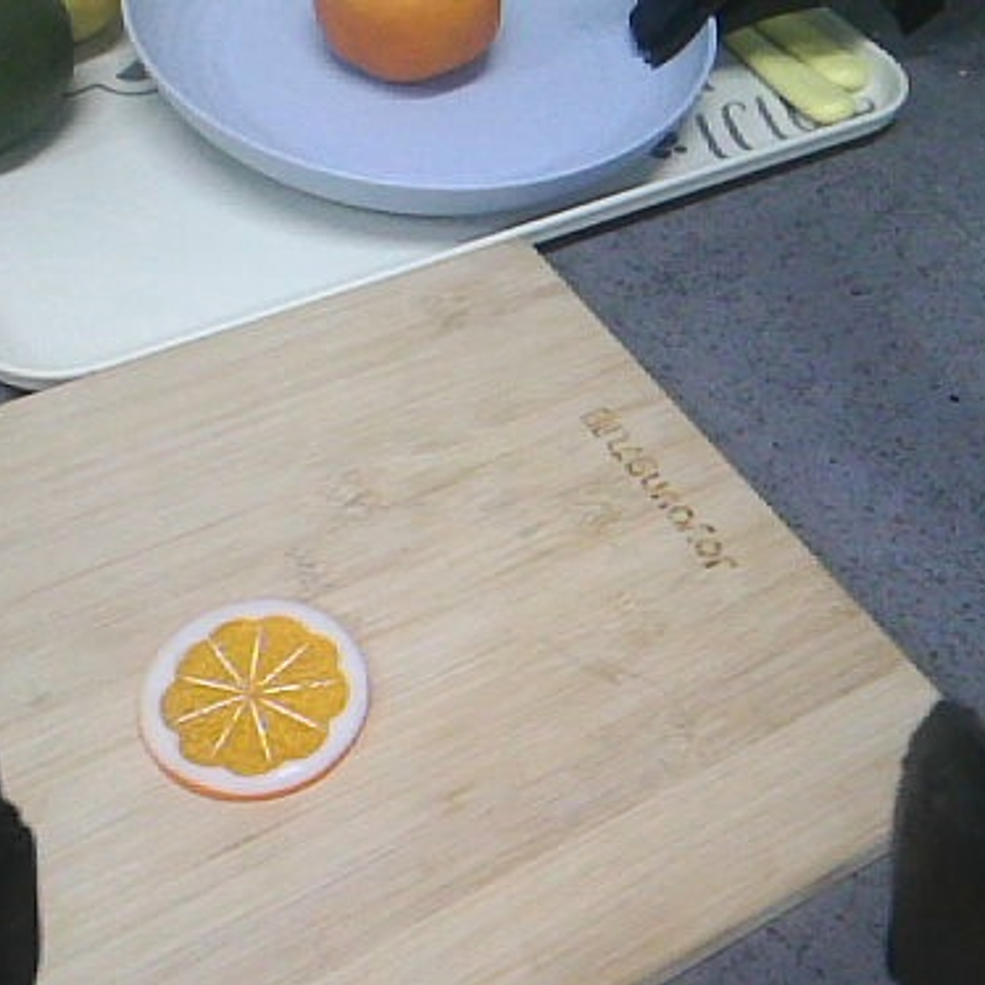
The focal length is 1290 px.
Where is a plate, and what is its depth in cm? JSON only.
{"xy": [562, 106], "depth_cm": 51.6}
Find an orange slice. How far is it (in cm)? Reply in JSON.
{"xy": [251, 704], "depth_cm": 32.4}
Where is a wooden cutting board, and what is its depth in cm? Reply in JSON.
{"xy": [638, 730], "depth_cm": 32.8}
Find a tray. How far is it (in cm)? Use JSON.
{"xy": [101, 251], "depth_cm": 45.3}
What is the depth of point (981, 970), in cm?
9.2
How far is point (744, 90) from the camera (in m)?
0.526
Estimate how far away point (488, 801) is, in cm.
31.5
